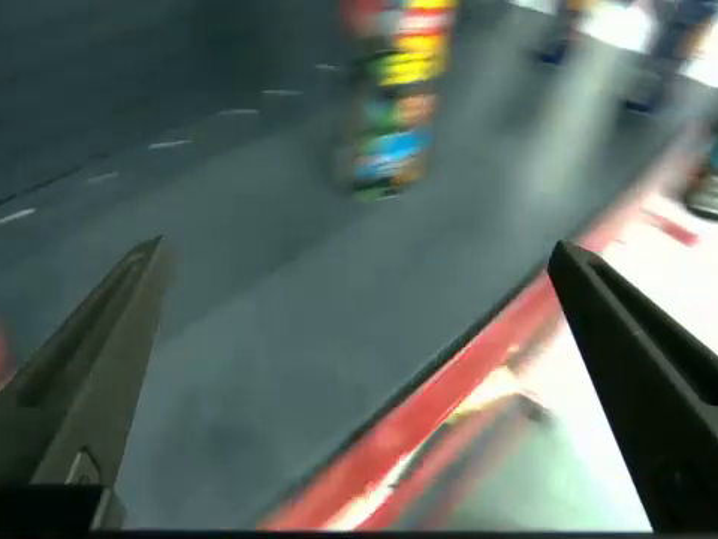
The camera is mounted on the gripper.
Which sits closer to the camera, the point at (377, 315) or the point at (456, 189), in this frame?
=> The point at (377, 315).
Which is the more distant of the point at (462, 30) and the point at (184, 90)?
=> The point at (462, 30).
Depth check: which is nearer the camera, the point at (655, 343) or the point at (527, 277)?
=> The point at (655, 343).
